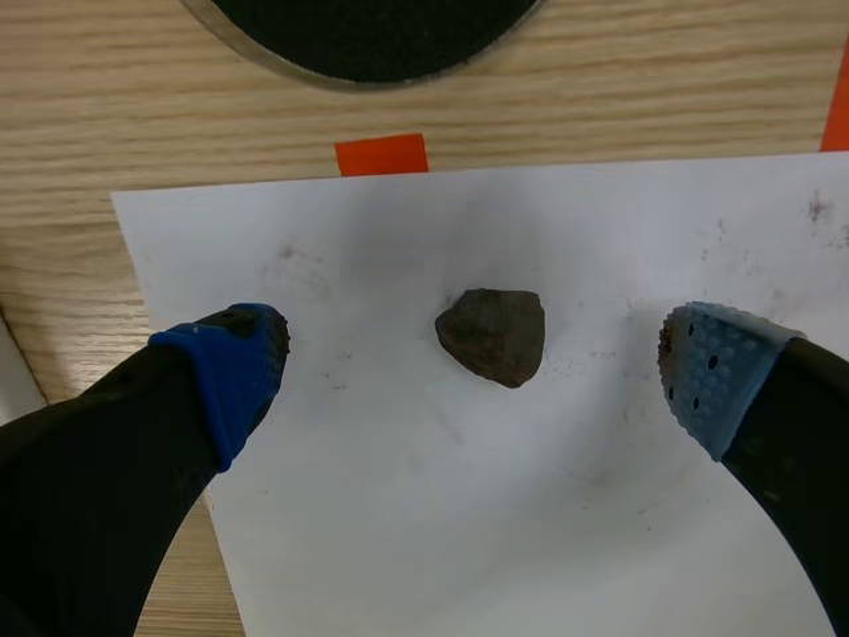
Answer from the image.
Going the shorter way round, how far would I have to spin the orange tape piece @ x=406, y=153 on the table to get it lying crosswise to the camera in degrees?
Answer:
8°
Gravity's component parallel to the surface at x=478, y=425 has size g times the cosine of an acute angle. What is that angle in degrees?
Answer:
90°
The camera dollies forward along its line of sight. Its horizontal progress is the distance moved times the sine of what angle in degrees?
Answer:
26°
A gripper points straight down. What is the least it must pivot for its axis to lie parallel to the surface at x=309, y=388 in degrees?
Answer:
90°
